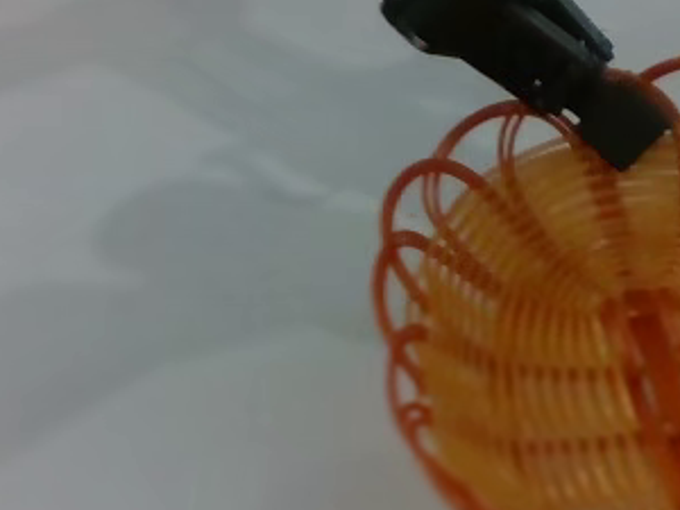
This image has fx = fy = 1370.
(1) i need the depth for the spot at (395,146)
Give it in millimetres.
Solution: 502 millimetres.
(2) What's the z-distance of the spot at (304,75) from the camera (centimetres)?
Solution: 55.5 centimetres.
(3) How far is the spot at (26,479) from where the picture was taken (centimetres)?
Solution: 37.0 centimetres.
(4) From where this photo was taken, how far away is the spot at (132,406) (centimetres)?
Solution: 39.1 centimetres.
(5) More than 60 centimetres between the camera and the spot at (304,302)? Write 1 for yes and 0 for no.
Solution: 0
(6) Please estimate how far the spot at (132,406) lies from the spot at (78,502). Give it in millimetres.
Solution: 38 millimetres.
